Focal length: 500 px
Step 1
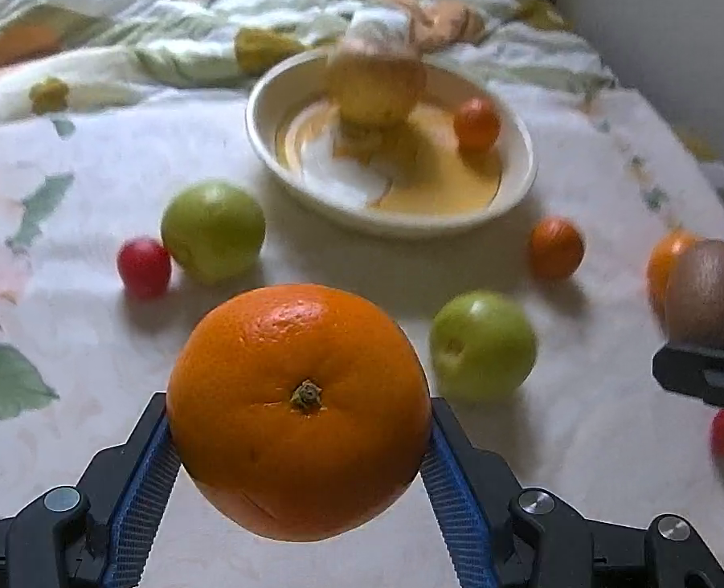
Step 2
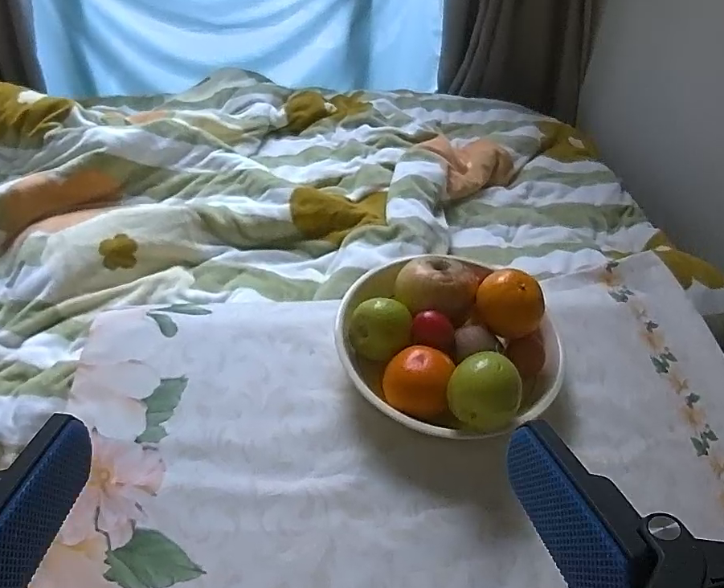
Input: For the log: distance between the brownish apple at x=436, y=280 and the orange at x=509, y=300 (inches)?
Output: 2.4 inches or so.
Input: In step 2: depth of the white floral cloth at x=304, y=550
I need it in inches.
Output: 11.9 inches.
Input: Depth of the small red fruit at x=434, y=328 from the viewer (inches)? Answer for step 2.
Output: Close to 15.1 inches.
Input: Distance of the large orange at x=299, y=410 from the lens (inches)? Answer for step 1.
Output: 3.4 inches.
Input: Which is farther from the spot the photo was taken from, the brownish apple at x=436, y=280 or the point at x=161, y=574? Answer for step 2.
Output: The brownish apple at x=436, y=280, I'd say.
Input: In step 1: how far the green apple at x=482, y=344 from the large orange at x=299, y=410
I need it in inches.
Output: That's roughly 5.7 inches.
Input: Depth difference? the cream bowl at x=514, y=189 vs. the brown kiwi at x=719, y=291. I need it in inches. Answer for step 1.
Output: 6.2 inches.
